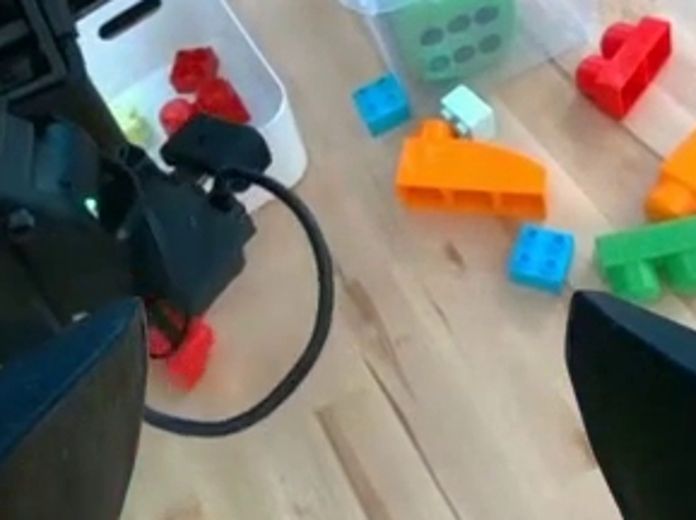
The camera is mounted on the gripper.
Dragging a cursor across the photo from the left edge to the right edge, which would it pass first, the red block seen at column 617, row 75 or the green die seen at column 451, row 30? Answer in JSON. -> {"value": "the green die"}
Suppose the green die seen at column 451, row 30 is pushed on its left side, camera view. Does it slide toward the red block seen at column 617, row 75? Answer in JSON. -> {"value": "yes"}
